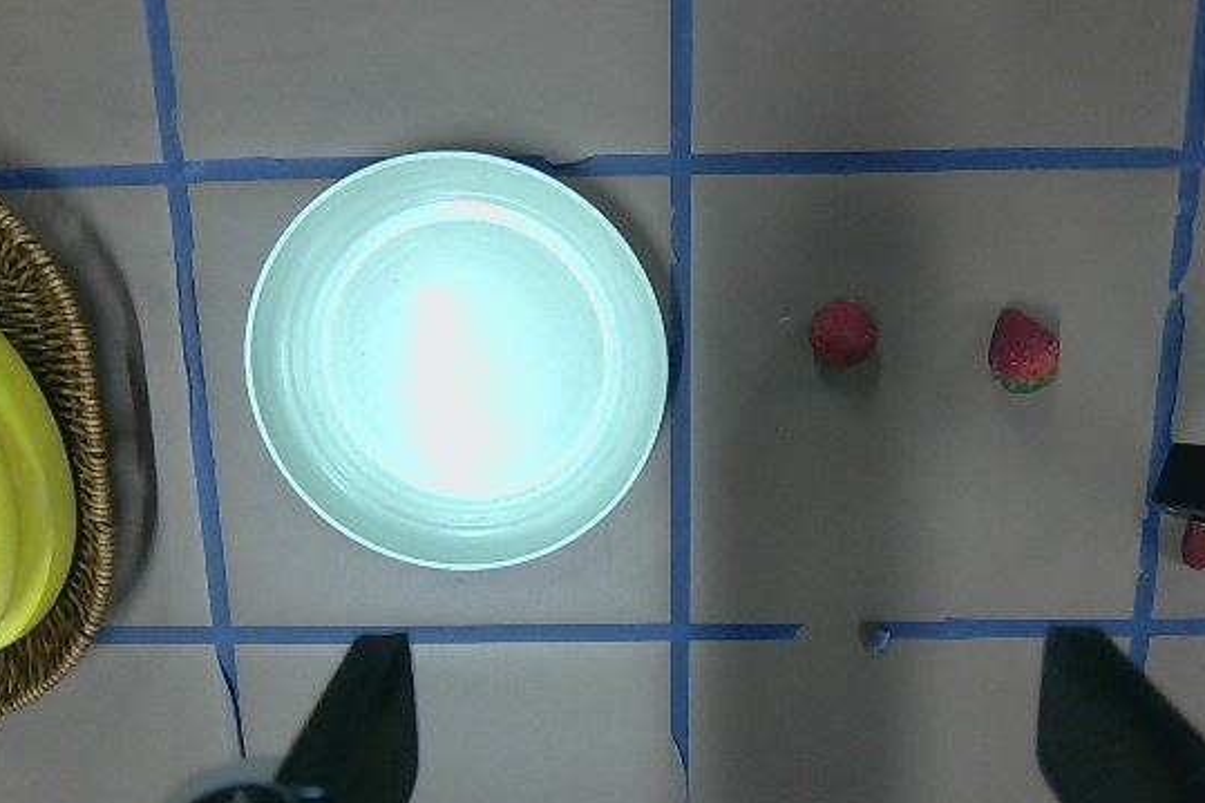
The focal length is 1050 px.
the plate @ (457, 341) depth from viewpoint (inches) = 19.6
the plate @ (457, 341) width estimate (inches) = 7.7
